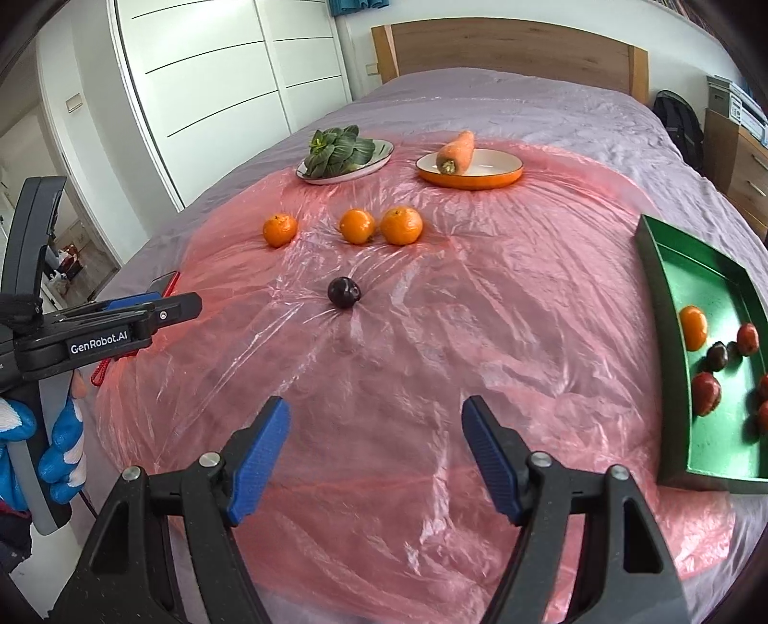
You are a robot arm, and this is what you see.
Operator: Hey, could you tell me where the carrot sits relative to the gripper camera? Give me x, y, z in inches, with the axes defined as x right, y down, z forward.
Robot: (4.5, -9.1, 14.4)
